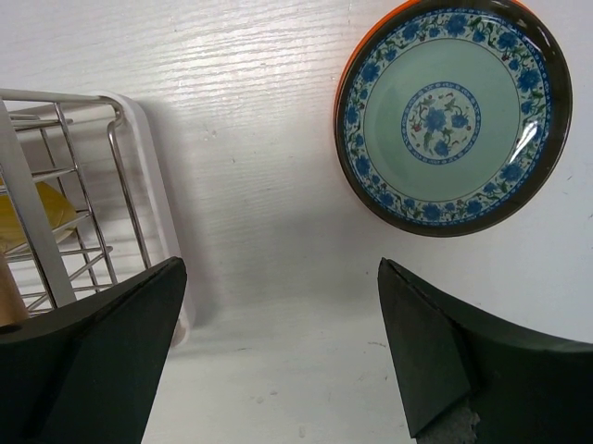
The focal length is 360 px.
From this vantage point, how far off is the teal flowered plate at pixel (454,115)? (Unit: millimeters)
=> 243 millimeters
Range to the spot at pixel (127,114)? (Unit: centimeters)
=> 24.3 centimeters
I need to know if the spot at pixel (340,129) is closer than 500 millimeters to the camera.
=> yes
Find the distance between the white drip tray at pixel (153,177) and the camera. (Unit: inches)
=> 10.2 inches
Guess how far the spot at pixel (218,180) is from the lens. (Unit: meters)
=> 0.266 meters
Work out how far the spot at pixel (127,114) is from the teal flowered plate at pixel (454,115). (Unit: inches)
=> 8.7 inches
